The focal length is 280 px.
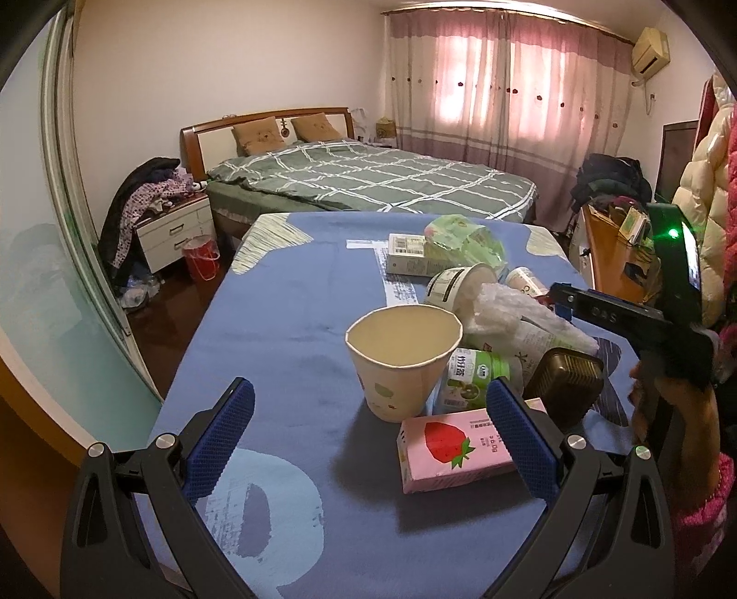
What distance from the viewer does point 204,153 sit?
177.6cm

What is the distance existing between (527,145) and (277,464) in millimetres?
3334

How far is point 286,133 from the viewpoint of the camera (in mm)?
2258

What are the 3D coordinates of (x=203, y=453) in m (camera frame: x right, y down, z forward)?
(-0.048, 0.044, 0.064)

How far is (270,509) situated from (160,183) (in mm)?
2044

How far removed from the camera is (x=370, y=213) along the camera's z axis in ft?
1.751

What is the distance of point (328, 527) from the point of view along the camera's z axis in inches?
6.14

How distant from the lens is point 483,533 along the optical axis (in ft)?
0.476

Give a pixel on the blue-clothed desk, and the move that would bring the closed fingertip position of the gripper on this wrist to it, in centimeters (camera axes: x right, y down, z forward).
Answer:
(286,323), offset (-9.4, -1.2, 19.4)

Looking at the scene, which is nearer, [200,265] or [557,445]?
[557,445]

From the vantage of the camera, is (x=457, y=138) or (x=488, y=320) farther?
(x=457, y=138)

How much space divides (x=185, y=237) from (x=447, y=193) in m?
1.726

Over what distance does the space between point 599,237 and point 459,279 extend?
59.41 inches

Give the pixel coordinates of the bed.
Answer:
(369, 180)

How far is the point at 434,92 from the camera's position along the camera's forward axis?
8.565 feet

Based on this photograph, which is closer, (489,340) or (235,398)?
(235,398)

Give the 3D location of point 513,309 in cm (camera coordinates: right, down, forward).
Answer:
(13.4, 0.6, 23.4)

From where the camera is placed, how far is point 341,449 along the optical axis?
20.9cm

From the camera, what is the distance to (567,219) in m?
2.350
